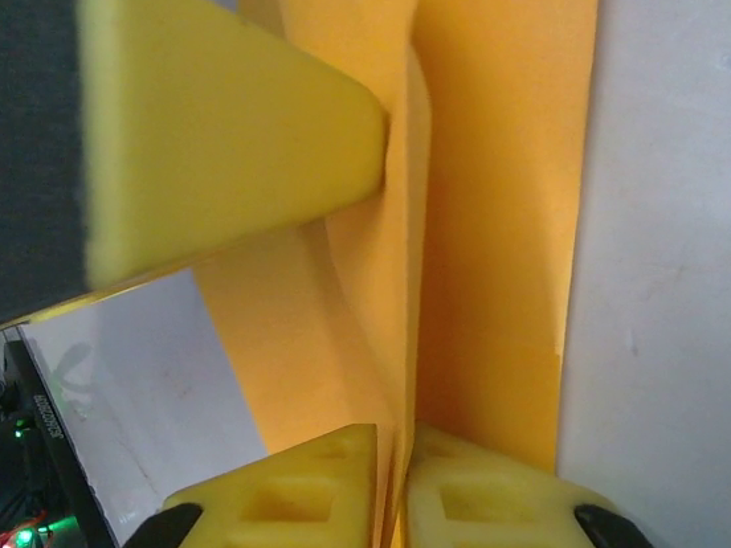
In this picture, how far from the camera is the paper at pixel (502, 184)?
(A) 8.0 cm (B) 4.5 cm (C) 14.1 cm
A
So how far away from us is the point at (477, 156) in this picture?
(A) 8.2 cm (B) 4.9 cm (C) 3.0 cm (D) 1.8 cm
A
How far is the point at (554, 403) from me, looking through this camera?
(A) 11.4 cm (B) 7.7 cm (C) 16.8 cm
B
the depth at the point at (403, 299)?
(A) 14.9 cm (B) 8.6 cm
B
